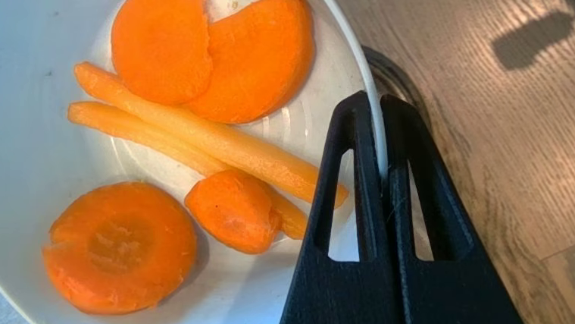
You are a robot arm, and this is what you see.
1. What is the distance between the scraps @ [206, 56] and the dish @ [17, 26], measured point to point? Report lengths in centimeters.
~5.2cm
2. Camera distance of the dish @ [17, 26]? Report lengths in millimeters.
~140mm
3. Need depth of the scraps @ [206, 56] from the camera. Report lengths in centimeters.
~14.0cm
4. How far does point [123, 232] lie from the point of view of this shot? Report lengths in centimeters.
~15.1cm
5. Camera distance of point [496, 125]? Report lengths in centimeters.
~48.7cm
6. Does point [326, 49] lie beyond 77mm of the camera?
yes
